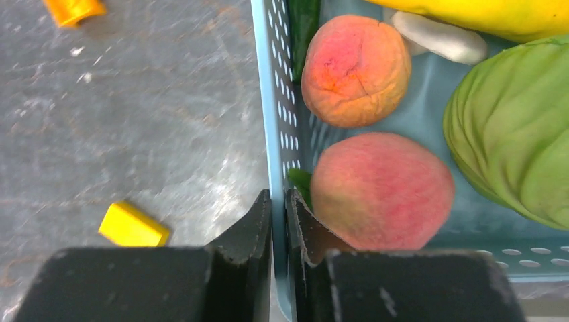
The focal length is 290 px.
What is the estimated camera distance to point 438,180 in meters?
0.143

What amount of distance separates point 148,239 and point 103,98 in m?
0.124

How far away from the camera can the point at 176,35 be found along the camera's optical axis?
0.227m

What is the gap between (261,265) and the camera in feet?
0.259

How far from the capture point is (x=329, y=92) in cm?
15.1

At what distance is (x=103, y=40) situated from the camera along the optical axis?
9.43 inches

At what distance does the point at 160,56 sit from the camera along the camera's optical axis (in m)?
0.230

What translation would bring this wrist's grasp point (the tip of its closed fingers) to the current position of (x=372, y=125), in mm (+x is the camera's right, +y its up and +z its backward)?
(62, 41, -47)

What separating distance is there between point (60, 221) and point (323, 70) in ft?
0.841

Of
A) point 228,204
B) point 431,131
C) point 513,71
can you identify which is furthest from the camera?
point 228,204

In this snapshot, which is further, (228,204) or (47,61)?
(47,61)

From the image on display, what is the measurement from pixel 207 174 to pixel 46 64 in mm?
177

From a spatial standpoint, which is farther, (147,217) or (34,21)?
(34,21)

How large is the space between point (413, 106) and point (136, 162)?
8.38 inches

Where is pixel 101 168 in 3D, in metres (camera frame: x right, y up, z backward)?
(-0.152, -0.005, -0.241)

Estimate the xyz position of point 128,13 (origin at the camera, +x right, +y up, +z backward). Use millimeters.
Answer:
(-126, 122, -235)

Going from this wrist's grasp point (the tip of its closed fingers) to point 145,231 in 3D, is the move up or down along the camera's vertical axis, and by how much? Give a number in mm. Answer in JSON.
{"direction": "down", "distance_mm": 36}

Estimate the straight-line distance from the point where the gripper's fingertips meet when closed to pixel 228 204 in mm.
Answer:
82

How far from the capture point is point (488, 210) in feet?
0.619

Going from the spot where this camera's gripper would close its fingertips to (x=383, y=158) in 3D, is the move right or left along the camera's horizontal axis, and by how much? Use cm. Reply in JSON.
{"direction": "right", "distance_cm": 5.2}

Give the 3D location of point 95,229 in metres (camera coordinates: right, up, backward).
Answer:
(-0.158, -0.057, -0.243)

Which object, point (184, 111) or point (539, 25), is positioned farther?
point (184, 111)

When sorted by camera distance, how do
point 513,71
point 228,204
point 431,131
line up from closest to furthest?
point 513,71 < point 431,131 < point 228,204

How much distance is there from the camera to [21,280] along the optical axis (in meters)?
0.258

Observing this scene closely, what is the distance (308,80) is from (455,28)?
0.289ft

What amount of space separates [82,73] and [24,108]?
66mm

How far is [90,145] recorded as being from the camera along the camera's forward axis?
0.243 meters
